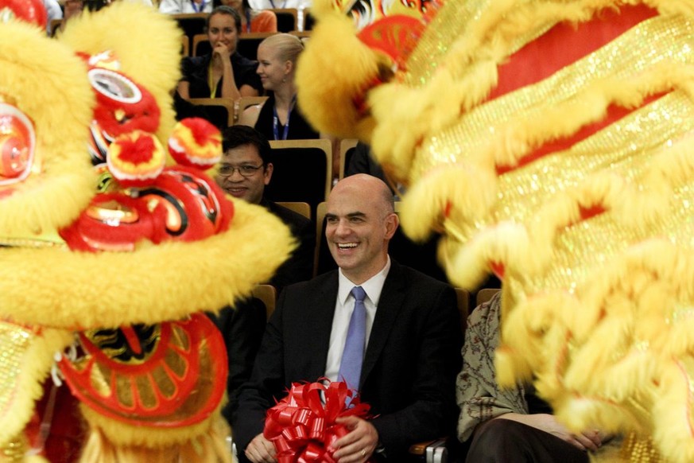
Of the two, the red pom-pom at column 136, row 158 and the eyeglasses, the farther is the eyeglasses.
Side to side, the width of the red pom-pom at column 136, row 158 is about 0.1 m.
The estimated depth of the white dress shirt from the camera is 4.3 m.
